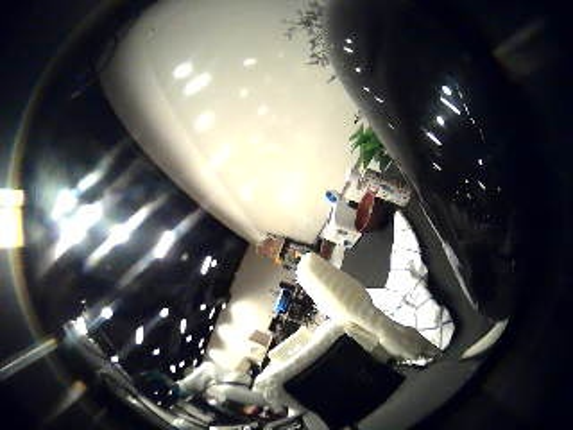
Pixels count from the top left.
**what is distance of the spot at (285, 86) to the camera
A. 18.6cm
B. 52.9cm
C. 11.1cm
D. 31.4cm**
B. 52.9cm

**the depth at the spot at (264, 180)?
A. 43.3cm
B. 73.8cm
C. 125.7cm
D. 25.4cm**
C. 125.7cm

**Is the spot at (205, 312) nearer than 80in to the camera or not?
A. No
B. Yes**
A. No

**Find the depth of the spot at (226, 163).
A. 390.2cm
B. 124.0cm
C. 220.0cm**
B. 124.0cm

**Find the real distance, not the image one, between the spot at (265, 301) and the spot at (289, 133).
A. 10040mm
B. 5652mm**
B. 5652mm

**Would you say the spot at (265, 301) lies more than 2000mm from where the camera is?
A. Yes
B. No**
A. Yes

